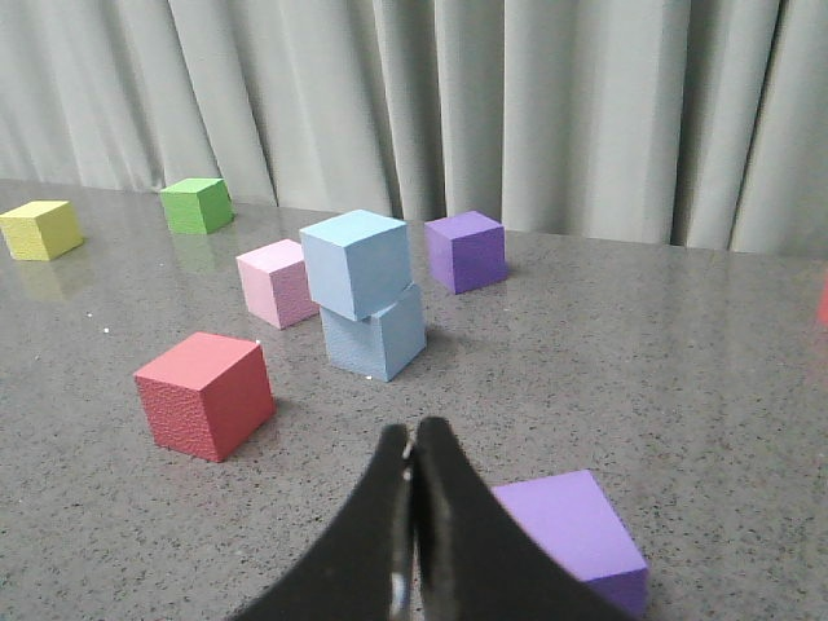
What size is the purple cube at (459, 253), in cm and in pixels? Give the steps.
Real size ≈ 7.9 cm
Edges: (429, 261), (503, 242)
Apparent size = √((503 - 429)² + (261 - 242)²) = 76 px
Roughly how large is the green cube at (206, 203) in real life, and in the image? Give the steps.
Real size ≈ 8.5 cm
Edges: (166, 213), (229, 198)
Apparent size = √((229 - 166)² + (213 - 198)²) = 65 px
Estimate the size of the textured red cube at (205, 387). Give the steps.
Real size ≈ 9.1 cm
Edges: (188, 338), (228, 454)
Apparent size = √((228 - 188)² + (454 - 338)²) = 123 px
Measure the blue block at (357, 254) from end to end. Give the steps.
Real size ≈ 8.5 cm
Edges: (350, 212), (368, 316)
Apparent size = √((368 - 350)² + (316 - 212)²) = 106 px
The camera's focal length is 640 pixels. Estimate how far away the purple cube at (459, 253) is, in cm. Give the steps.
Distance from the camera = focal length × real size / apparent size = 640 × 7.9 / 76 = 66.5 cm
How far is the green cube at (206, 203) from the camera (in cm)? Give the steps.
Distance from the camera = focal length × real size / apparent size = 640 × 8.5 / 65 = 83.7 cm
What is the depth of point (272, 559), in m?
0.358
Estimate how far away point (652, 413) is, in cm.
44.2
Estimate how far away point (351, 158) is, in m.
0.856
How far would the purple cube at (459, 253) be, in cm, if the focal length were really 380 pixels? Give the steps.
Distance from the camera = focal length × real size / apparent size = 380 × 7.9 / 76 = 39.5 cm
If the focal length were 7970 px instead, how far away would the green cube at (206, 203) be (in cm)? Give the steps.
Distance from the camera = focal length × real size / apparent size = 7970 × 8.5 / 65 = 1042.2 cm
